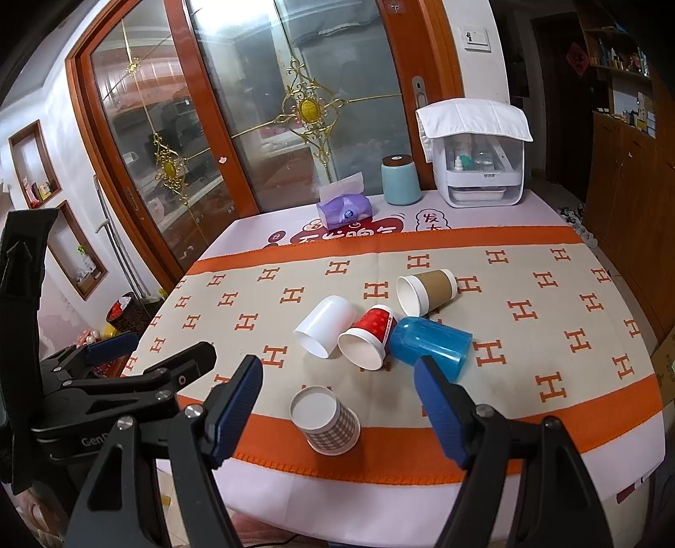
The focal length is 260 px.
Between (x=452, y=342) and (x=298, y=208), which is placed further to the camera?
(x=298, y=208)

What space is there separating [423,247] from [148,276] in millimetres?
1596

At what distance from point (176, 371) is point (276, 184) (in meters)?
0.906

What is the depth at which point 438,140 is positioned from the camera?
0.538 meters

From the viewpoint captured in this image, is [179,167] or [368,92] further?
[179,167]

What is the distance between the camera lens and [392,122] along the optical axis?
685 mm

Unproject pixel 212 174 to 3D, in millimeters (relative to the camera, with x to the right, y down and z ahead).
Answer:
(-531, -487, 919)

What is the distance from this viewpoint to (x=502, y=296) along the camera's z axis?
0.397 meters

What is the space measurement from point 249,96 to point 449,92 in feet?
2.110

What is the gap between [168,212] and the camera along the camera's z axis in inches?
42.92

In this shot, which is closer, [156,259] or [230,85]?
[230,85]

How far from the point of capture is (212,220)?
1.100 meters

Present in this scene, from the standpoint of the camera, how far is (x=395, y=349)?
0.342 meters

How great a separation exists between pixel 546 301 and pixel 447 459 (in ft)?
1.073

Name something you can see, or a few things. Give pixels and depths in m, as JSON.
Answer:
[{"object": "blue plastic cup", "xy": [430, 345], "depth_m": 0.312}, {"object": "white cup", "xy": [323, 326], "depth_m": 0.383}, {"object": "red cup", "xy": [368, 337], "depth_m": 0.330}, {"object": "brown sleeved cup", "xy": [426, 291], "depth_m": 0.376}, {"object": "checked paper cup", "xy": [326, 419], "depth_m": 0.241}]

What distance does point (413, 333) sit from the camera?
33.3cm

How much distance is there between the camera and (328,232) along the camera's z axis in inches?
27.48

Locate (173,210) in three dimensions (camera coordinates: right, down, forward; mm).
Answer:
(-843, -406, 1077)
